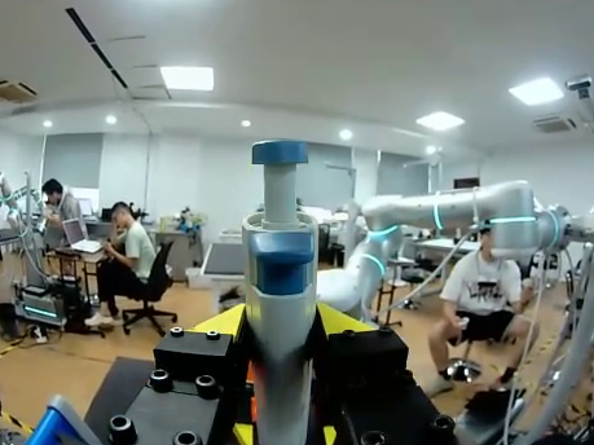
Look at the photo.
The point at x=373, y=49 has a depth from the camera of 2.08 m.
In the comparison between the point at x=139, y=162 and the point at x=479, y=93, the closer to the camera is the point at x=479, y=93.
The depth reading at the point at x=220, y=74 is 2.67 m.
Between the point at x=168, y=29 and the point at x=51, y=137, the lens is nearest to the point at x=168, y=29.
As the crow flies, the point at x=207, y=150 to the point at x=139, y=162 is 1.43 m.
